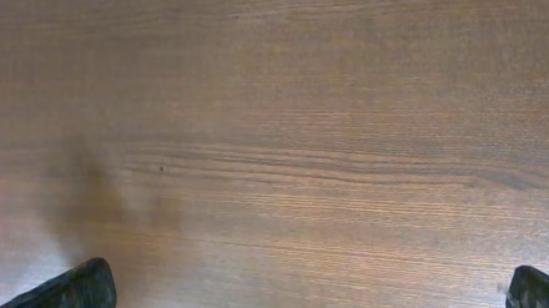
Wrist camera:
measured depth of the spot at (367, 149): 15.7 inches
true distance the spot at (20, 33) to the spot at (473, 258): 23.7 inches
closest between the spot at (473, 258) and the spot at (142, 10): the spot at (473, 258)
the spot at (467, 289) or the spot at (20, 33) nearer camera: the spot at (467, 289)
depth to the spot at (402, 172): 15.2 inches
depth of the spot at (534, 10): 13.7 inches
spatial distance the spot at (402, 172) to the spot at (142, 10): 13.9 inches
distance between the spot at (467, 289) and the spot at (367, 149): 6.3 inches
